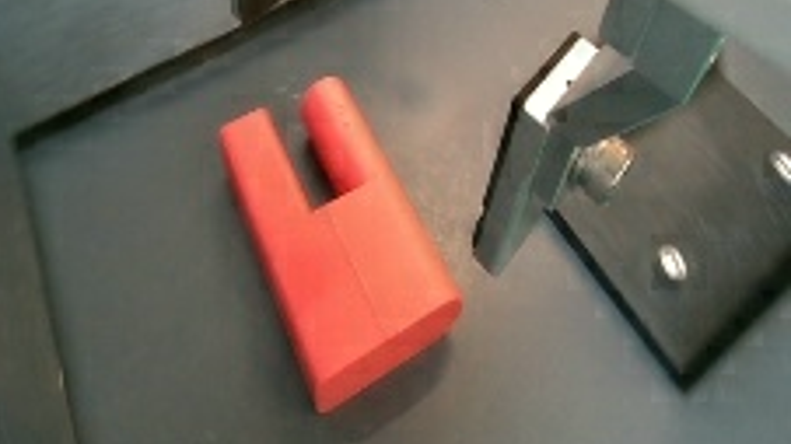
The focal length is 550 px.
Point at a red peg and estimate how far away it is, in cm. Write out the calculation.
Position in the image: (358, 284)
Opposite edges: (267, 271), (410, 207)
Size in pixels = sqrt((410 - 267)^2 + (271 - 207)^2) = 157 px
Physical size ≈ 6.0 cm
Distance from the camera = focal length * physical size / size in pixels = 550 * 6.0 / 157 = 21.0 cm
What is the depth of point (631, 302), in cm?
21.9
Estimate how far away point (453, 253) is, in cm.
23.9
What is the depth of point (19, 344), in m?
0.199
